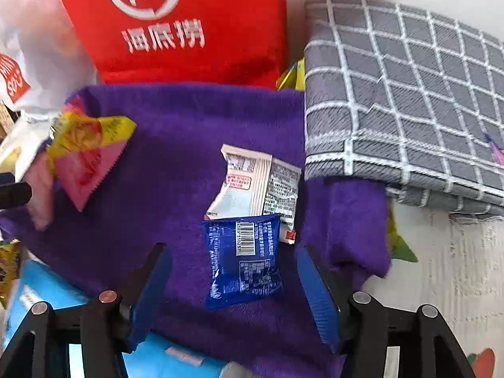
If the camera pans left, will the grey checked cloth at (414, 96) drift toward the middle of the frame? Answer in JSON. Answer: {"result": "no"}
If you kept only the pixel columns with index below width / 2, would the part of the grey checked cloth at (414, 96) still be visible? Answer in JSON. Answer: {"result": "no"}
